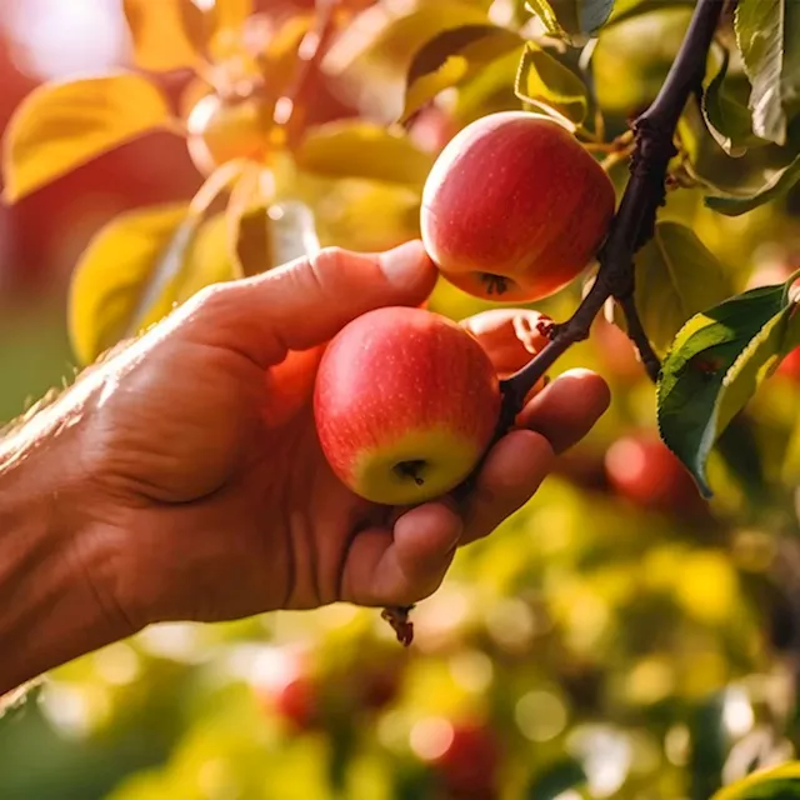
**Question:** Teleop here, how wide is the apple on branch at (515, 206) so I can set the jaws? (in cm) A rough figure will do. Just the number.
**Answer:** 6

**Question:** the ripe apple in hand at (404, 405), width
(in cm) A rough figure will do. Just the number.
**Answer:** 6

